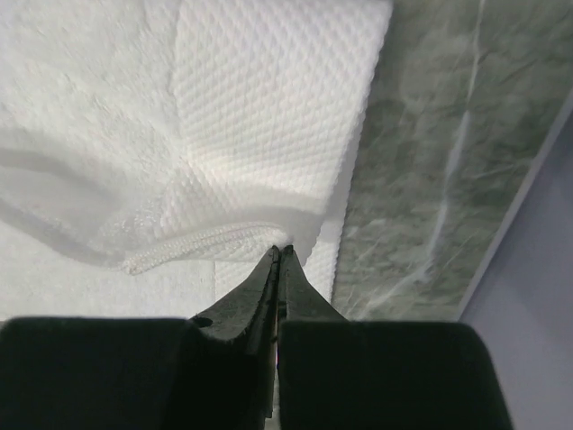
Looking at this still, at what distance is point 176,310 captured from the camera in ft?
0.799

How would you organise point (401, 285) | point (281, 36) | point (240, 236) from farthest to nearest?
point (401, 285) → point (240, 236) → point (281, 36)

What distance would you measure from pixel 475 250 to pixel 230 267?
0.471 ft

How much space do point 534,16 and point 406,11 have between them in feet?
0.163

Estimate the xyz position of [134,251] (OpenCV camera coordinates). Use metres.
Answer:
(-0.092, 0.022, 0.215)

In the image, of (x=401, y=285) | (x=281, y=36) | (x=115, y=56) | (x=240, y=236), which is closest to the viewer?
(x=281, y=36)

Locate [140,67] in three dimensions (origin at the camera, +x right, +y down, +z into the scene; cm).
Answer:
(-6.6, -6.7, 15.9)

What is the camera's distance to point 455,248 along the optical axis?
0.197 m

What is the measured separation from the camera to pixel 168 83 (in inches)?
6.27

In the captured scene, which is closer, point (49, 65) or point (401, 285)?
point (49, 65)

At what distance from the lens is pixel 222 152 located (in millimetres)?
175

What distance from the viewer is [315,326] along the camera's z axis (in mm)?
34

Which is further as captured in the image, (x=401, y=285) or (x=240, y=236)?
(x=401, y=285)

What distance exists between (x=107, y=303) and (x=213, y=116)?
16.2 cm

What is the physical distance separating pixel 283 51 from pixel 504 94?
98 mm

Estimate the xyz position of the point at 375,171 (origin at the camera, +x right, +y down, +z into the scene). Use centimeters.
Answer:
(4.4, -2.2, 17.6)

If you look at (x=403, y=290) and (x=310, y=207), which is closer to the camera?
(x=310, y=207)

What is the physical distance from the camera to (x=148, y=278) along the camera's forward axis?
0.229 m

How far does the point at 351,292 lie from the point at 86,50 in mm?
191

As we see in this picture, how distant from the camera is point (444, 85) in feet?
0.495

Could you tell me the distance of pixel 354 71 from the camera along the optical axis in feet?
0.479

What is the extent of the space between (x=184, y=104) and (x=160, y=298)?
0.448ft

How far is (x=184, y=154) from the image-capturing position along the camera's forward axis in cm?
18.1
